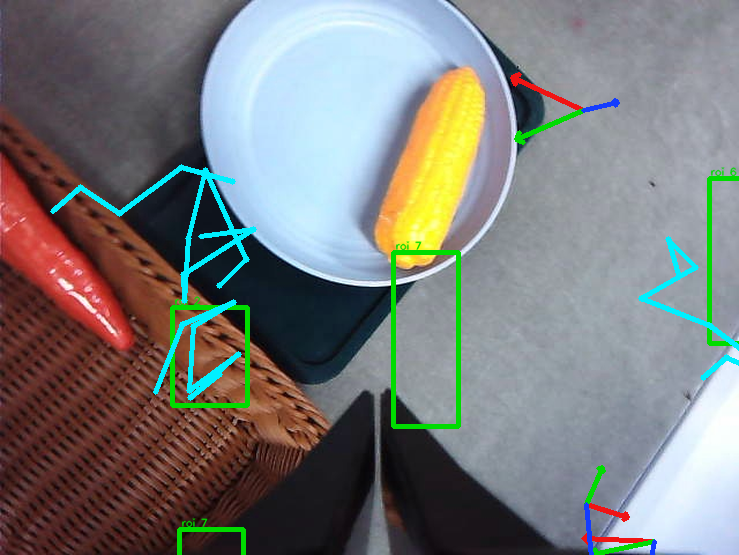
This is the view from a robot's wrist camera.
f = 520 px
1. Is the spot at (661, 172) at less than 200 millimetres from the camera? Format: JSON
{"estimate": false}
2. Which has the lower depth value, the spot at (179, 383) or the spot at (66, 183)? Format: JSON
{"estimate": "spot at (66, 183)"}
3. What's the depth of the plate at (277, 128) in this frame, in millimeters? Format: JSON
{"estimate_mm": 346}
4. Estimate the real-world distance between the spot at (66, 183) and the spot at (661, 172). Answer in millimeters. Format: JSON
{"estimate_mm": 405}
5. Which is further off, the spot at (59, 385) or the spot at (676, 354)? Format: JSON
{"estimate": "spot at (676, 354)"}
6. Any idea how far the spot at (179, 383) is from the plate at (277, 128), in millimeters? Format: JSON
{"estimate_mm": 173}
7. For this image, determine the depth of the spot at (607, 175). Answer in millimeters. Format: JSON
{"estimate_mm": 401}
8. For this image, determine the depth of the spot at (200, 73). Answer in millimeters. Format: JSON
{"estimate_mm": 344}
